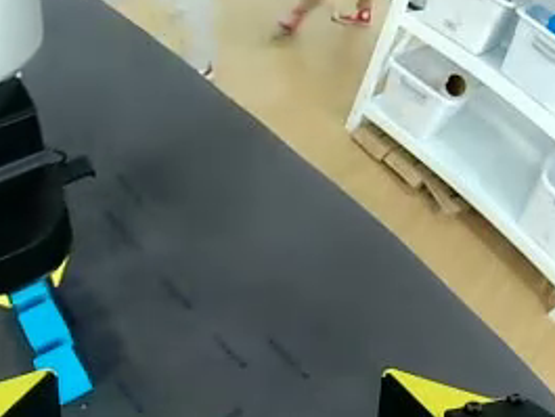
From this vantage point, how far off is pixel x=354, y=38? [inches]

92.2 inches

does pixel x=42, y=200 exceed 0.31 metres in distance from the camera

no

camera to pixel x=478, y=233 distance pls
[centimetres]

155.2 centimetres

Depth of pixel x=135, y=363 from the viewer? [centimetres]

30.8 centimetres

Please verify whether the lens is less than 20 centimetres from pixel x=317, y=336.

no

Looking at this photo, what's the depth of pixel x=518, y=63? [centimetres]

116.1 centimetres

